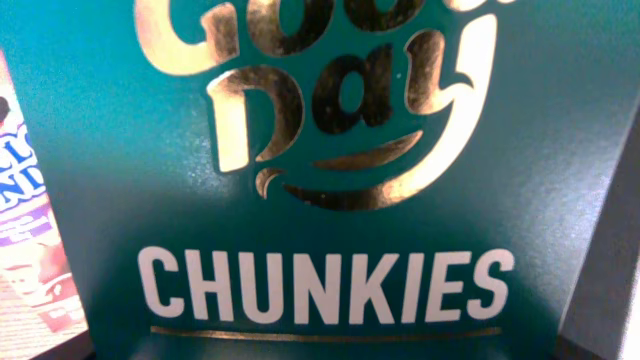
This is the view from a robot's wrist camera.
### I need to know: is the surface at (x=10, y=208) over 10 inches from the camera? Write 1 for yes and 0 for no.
0

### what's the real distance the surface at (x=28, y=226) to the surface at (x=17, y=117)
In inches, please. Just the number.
1.9

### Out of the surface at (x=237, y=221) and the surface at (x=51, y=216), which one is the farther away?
surface at (x=51, y=216)

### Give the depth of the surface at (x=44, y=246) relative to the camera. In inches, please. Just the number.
5.7

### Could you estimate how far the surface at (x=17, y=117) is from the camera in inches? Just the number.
5.1

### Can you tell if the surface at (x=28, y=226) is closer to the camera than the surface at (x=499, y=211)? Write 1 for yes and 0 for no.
0

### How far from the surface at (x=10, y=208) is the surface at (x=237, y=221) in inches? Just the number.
6.0

